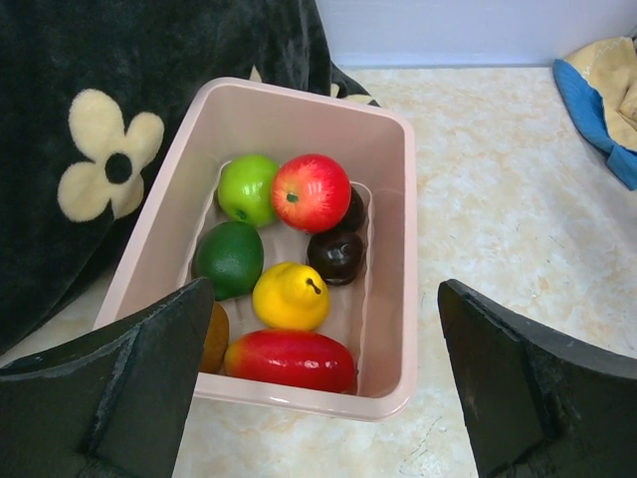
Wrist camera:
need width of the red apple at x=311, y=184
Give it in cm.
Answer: 7.7 centimetres
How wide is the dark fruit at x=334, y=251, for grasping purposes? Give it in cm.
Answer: 5.9 centimetres
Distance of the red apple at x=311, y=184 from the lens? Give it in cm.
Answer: 36.2 centimetres
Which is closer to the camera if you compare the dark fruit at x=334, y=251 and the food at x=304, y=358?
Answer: the food
